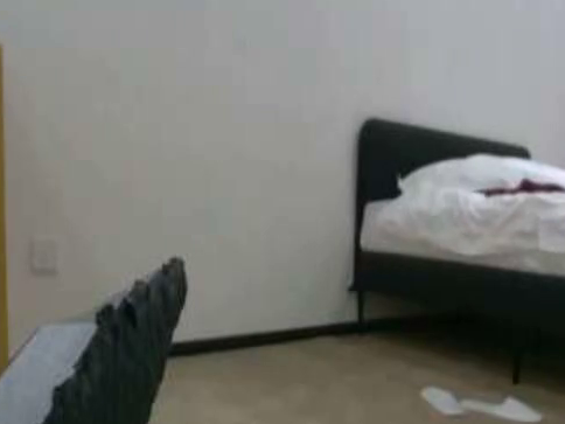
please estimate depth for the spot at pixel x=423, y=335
2.83 m
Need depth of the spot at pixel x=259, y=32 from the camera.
2.66 m
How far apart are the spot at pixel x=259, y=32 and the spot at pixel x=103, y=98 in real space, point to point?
0.72 m
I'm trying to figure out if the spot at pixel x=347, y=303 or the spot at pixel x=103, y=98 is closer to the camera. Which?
The spot at pixel x=103, y=98
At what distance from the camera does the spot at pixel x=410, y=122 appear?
3.11 m
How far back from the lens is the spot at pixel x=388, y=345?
2.66 m
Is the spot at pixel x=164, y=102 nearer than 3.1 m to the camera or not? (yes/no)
Yes
